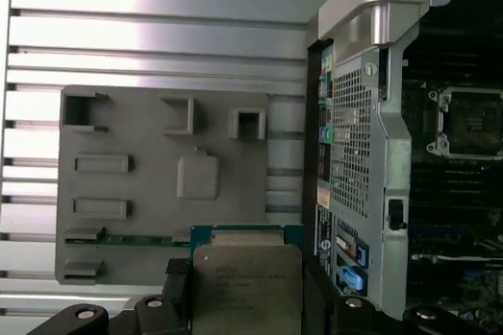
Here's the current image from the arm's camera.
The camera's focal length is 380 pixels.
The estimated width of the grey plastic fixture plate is 21.6 cm.
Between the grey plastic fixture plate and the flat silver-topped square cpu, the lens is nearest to the flat silver-topped square cpu.
